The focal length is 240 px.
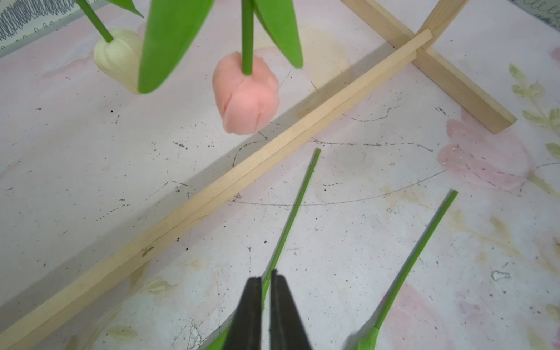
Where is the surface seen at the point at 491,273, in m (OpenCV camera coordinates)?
(0.208, 0.089, 0.259)

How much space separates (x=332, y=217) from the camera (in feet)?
0.859

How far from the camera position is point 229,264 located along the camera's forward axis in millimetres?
241

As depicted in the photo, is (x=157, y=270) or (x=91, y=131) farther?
(x=91, y=131)

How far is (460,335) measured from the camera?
24.1 cm

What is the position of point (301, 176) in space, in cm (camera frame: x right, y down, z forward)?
(2.2, 0.0, 27.2)

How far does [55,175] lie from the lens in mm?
251

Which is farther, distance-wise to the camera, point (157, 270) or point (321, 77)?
point (321, 77)

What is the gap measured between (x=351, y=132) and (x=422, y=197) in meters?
0.101

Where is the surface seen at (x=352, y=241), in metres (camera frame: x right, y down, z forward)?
(0.073, 0.063, 0.257)

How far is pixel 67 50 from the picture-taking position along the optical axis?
0.298 metres

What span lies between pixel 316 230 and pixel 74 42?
393mm

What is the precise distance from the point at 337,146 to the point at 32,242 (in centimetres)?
33.3

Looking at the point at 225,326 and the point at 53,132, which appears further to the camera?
the point at 53,132

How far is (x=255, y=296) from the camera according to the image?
0.091 metres

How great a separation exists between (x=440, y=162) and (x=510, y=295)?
0.429 feet

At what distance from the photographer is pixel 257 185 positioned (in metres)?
0.266

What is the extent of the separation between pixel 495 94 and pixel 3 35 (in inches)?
26.44

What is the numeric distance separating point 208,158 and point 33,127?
0.698 feet

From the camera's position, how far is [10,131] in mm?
261

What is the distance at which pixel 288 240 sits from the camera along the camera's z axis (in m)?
0.252
